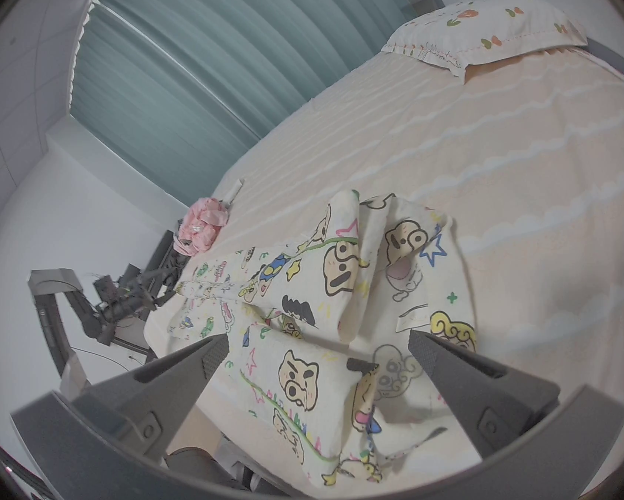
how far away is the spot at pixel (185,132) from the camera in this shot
Measured from the camera, the spot at pixel (185,132) is 58.8 inches away.
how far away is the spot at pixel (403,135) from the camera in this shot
Measured from the camera, the spot at pixel (403,135) is 9.6 inches away.
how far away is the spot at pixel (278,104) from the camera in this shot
Measured from the camera, the spot at pixel (278,104) is 49.8 inches away.
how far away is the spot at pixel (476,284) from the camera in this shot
Measured from the camera, the spot at pixel (476,284) is 4.4 inches away.
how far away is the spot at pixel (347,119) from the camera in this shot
Measured from the camera, the spot at pixel (347,119) is 16.4 inches away.
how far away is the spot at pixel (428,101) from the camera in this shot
Measured from the camera, the spot at pixel (428,101) is 9.5 inches away.
